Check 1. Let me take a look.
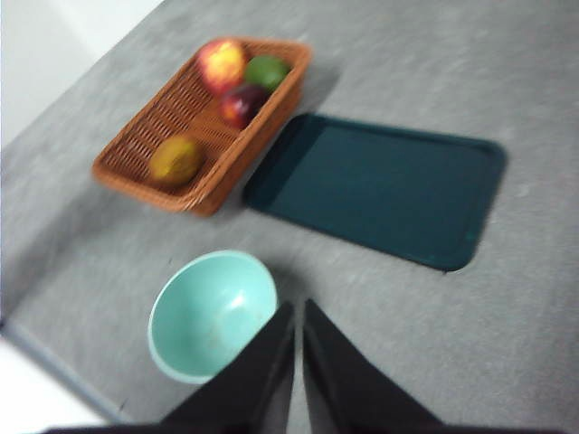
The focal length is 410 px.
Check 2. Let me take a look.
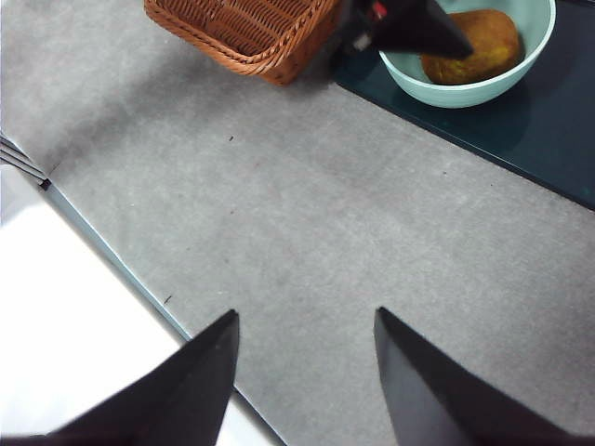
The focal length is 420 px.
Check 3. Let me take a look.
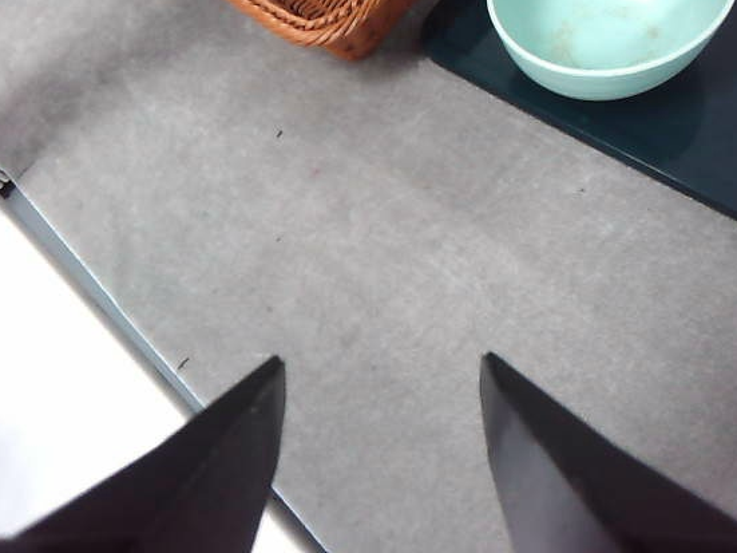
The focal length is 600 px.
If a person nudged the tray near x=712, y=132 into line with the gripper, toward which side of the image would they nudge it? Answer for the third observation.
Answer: left
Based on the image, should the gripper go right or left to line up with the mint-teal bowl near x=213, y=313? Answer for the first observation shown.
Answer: left
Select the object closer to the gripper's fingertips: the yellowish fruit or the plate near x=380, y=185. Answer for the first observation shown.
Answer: the plate
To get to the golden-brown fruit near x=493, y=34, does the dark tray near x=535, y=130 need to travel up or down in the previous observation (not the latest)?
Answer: up
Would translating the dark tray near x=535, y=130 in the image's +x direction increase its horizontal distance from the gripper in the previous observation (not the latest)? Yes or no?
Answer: yes
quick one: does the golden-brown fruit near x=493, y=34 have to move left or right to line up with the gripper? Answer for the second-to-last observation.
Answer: left
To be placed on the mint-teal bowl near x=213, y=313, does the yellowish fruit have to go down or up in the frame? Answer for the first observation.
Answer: down
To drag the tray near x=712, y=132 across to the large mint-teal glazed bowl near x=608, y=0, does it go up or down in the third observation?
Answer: up
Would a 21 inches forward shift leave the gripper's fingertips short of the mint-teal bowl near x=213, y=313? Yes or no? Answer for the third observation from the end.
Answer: no
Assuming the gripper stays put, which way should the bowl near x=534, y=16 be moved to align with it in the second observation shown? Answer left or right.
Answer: left
